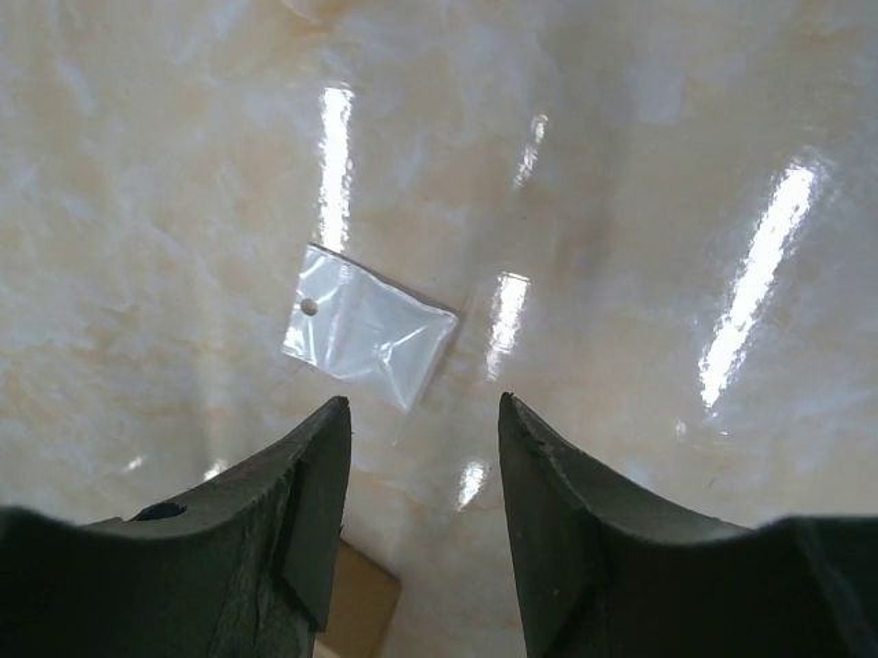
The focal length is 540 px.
Check whether the plastic bag at (x=368, y=336) sits less than 0.05 m away from the jaw tips. Reply YES or NO.
Answer: NO
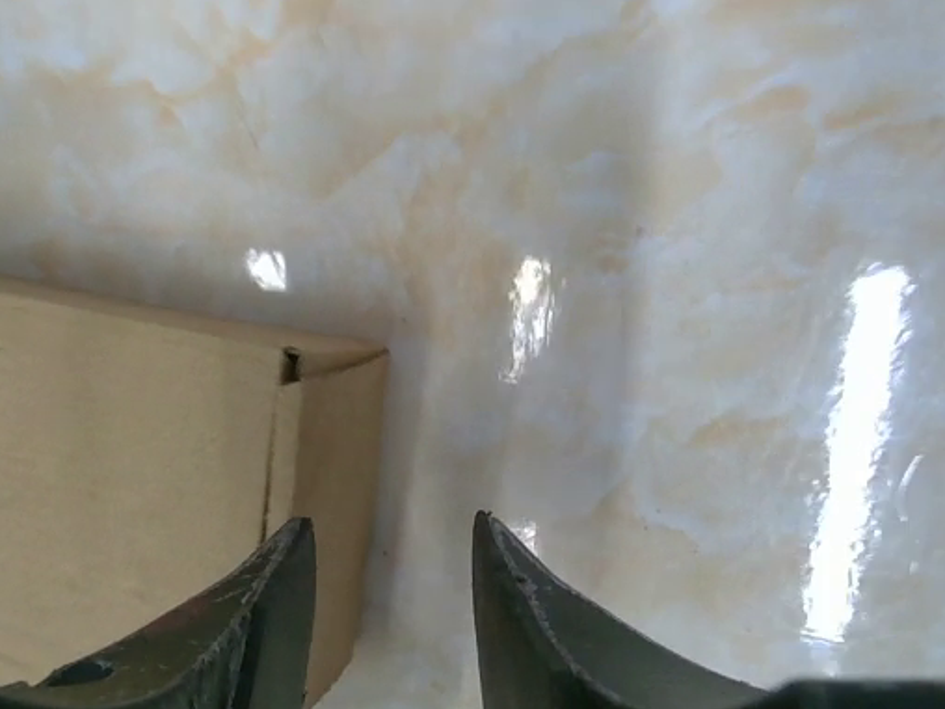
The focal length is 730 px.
Check whether the paper box at (x=41, y=445) sits less than 0.2 m away from the jaw tips. Reply YES or NO.
Answer: YES
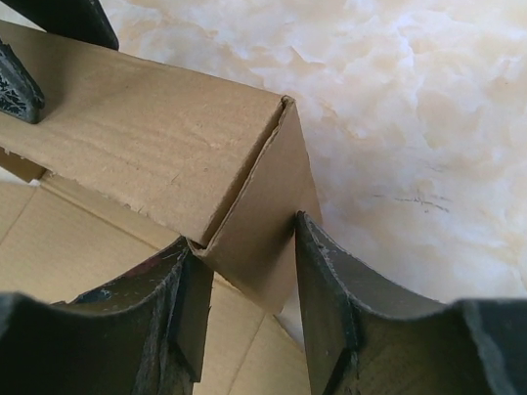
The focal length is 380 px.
Check whether the paper box at (x=139, y=130) sits less than 0.023 m away from the jaw tips. Reply YES or NO.
Answer: NO
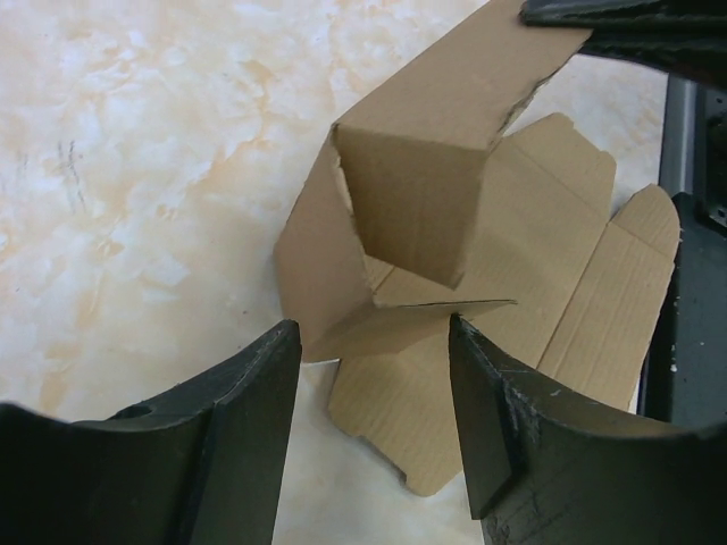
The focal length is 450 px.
Check whether the box at (x=432, y=192) sits less than 0.12 m away from the jaw tips. Reply YES or NO.
Answer: YES
